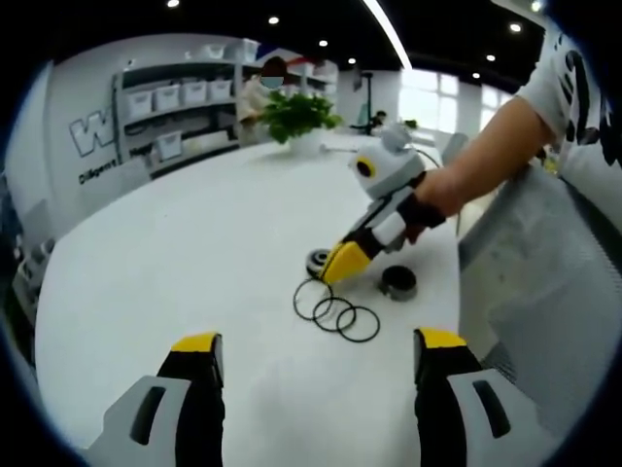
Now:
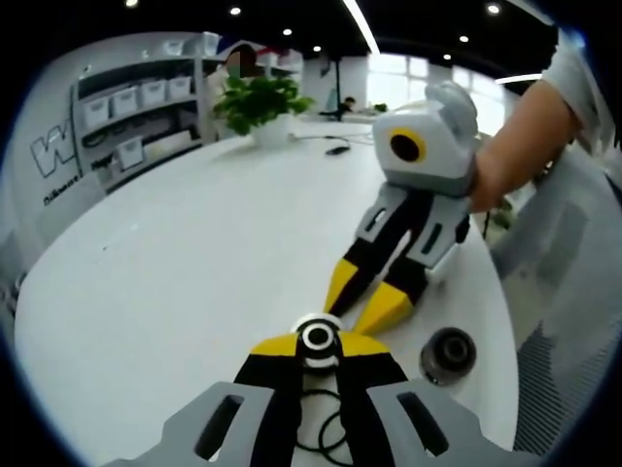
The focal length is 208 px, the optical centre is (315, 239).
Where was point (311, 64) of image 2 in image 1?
[345, 76]
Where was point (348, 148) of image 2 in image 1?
hidden
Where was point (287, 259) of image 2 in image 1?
[310, 228]
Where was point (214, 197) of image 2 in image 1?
[259, 189]
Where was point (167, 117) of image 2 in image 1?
[206, 116]
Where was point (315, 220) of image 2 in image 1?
[331, 209]
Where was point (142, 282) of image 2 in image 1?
[206, 235]
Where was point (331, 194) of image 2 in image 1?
[346, 195]
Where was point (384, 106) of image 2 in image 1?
[414, 122]
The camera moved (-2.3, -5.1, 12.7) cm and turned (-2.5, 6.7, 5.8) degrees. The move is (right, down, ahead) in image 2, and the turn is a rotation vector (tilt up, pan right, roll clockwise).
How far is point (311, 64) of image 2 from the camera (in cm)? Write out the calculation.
Match in image 1: (345, 76)
Lens distortion: too large to triangulate
Estimated depth ≈ 349.4 cm
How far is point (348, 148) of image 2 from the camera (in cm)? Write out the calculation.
Match in image 1: hidden, so can't triangulate
Estimated depth ≈ 61.3 cm
